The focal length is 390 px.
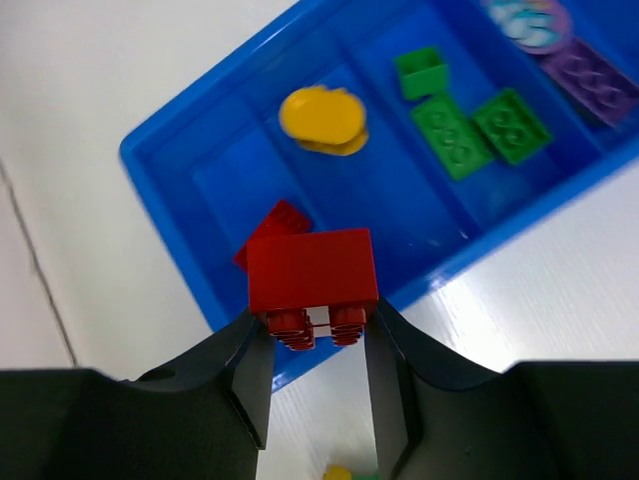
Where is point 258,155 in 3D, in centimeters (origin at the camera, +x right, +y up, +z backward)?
(-5.8, 7.5, -33.2)

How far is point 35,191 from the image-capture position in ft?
1.246

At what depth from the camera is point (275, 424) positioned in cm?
31.7

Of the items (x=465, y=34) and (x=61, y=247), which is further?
(x=61, y=247)

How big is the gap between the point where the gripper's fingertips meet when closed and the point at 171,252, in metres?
0.148

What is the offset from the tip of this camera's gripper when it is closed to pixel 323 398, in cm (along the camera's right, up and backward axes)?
(0.1, -10.0, -16.2)

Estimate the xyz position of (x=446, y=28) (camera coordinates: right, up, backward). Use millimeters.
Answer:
(94, 170, -306)

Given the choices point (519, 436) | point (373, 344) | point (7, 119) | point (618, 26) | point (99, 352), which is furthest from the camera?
point (7, 119)

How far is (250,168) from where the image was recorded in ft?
1.092

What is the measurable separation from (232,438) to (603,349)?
29.5 cm

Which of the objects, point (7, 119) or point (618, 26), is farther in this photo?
point (7, 119)

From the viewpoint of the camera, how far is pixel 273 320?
10.4 cm

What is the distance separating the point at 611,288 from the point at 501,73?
0.172m

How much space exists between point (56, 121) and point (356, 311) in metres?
0.414

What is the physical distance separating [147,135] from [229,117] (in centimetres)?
6.3

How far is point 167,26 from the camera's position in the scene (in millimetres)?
363

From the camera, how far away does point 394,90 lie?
312 mm

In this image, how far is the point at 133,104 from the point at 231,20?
0.119 meters

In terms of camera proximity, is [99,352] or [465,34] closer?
[465,34]

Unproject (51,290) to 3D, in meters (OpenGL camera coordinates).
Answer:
(-0.261, -0.043, -0.368)

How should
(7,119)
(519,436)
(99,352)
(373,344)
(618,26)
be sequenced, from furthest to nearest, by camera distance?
(7,119) > (99,352) > (618,26) > (373,344) > (519,436)

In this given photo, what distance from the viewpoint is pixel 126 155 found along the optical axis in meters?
0.267

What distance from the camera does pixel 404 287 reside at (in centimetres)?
22.4

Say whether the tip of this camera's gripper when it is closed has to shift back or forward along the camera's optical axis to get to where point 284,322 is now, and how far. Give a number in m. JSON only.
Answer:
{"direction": "back", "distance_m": 0.047}

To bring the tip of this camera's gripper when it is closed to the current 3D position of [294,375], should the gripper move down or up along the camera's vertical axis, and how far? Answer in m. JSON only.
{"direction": "down", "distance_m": 0.056}

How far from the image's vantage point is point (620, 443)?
0.030 meters

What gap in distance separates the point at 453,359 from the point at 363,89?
0.277m
